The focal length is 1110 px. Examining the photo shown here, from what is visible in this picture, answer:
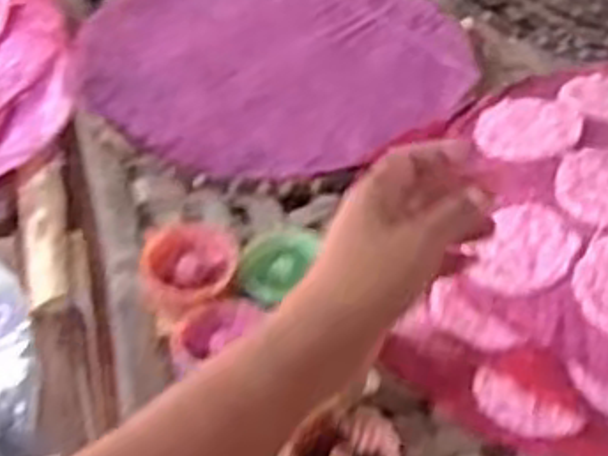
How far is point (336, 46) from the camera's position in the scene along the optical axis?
102.2 cm

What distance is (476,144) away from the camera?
0.85m

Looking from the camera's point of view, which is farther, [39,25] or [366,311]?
[39,25]

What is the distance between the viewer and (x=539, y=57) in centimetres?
100.1

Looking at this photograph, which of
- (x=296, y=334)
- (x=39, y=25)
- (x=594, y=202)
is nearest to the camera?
(x=296, y=334)

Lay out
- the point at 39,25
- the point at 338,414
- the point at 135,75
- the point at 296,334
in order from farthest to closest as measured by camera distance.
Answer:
1. the point at 39,25
2. the point at 135,75
3. the point at 338,414
4. the point at 296,334

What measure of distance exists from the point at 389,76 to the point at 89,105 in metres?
0.27

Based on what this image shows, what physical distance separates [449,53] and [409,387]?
391 mm

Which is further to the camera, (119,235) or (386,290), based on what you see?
(119,235)

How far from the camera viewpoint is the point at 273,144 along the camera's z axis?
902mm

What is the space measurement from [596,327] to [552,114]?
8.14 inches

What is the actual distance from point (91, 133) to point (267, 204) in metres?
0.16

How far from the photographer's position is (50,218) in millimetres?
945

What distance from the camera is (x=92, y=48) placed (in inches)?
38.68

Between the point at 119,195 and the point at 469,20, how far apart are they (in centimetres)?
39.1

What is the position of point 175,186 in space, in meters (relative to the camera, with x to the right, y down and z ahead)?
(-0.102, -0.033, 0.886)

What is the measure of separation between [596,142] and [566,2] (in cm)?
19.4

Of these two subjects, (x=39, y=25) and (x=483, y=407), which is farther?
(x=39, y=25)

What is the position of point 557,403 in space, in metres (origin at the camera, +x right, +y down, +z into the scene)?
(0.161, 0.111, 0.708)

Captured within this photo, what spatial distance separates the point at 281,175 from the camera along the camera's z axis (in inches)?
34.00

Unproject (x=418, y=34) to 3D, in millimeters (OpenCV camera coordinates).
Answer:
(107, -181, 1025)

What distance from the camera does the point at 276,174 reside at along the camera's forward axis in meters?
0.86

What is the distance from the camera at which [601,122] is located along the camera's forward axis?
0.85 m
